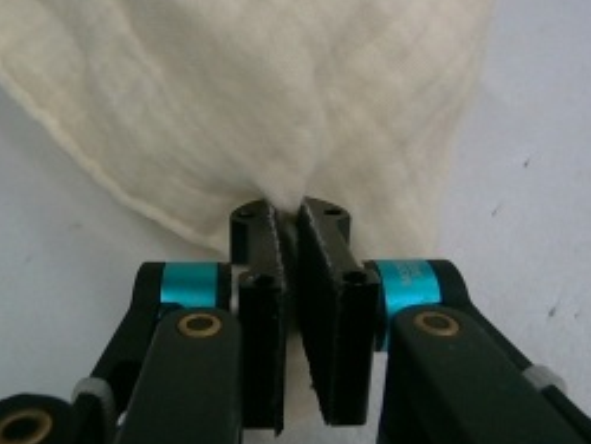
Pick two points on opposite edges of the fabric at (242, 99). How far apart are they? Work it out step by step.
True span: about 12.6 cm
Edges: (15, 99), (466, 99)
Span in the image = 466 - 15 = 451 px
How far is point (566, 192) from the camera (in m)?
0.133
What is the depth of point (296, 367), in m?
0.096
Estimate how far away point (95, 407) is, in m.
0.062
